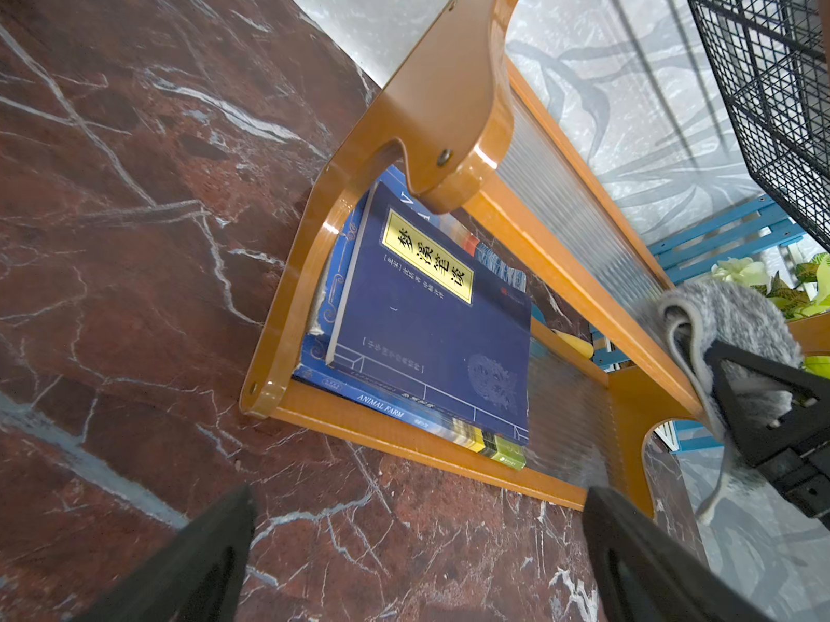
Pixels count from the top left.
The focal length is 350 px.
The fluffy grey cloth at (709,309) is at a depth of 258 mm.
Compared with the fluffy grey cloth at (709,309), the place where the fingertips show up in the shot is lower.
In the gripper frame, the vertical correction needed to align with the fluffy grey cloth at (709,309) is 29 mm down.
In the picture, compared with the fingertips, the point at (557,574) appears lower.
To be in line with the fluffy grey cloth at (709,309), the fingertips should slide 216 mm to the right.
